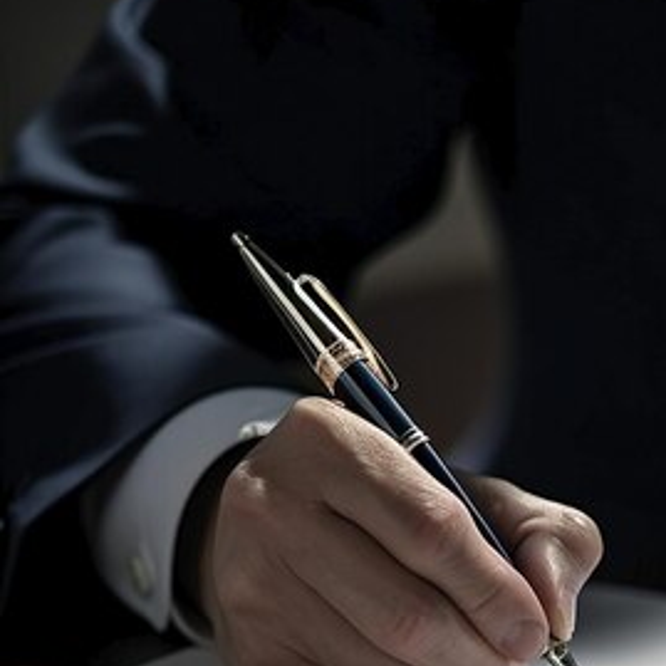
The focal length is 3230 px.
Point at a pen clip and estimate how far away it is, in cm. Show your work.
Pixel: (345, 325)
Endpoints: (298, 276), (397, 389)
Apparent size = √((397 − 298)² + (389 − 276)²) = 150 px
Actual size ≈ 3.6 cm
Depth = focal length × actual size ÷ apparent size = 3230 × 3.6 ÷ 150 = 77.5 cm
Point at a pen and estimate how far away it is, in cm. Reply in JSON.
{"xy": [367, 392], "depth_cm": 75.6}
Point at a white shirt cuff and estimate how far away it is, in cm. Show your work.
Pixel: (164, 496)
Endpoints: (112, 590), (233, 389)
Apparent size = √((233 − 112)² + (590 − 389)²) = 235 px
Actual size ≈ 6.0 cm
Depth = focal length × actual size ÷ apparent size = 3230 × 6.0 ÷ 235 = 82.5 cm
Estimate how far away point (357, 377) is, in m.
0.757
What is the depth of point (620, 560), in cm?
87.9
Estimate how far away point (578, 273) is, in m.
1.060
